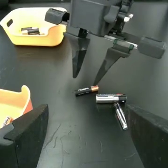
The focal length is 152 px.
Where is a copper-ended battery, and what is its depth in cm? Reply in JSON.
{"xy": [86, 90], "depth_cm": 28.0}
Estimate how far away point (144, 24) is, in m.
0.46
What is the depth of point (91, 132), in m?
0.23
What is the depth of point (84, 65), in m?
0.34
